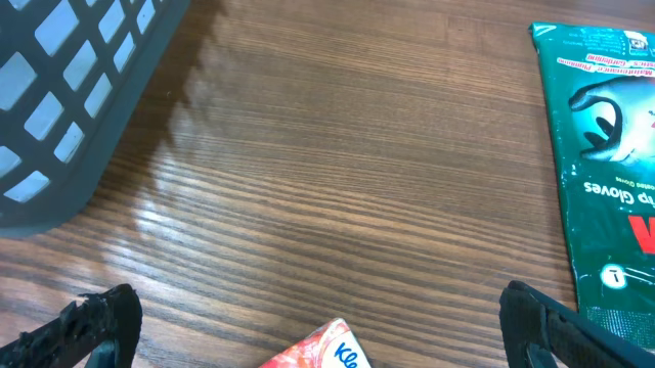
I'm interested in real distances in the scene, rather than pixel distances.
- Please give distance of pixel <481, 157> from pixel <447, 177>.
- About 36 millimeters, straight-line.
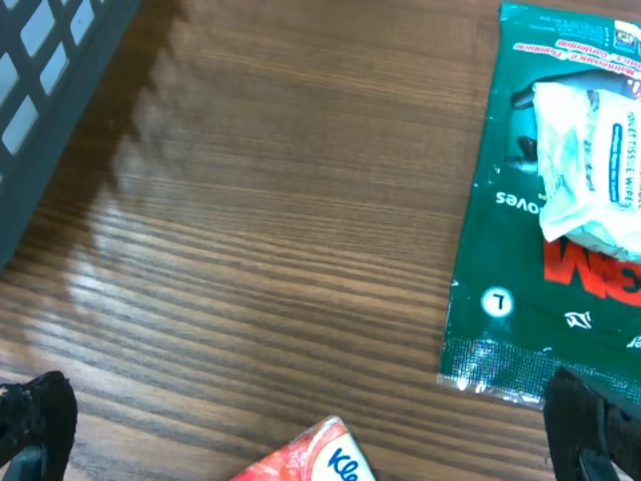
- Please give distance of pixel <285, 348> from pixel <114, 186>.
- About 131 millimeters, straight-line.
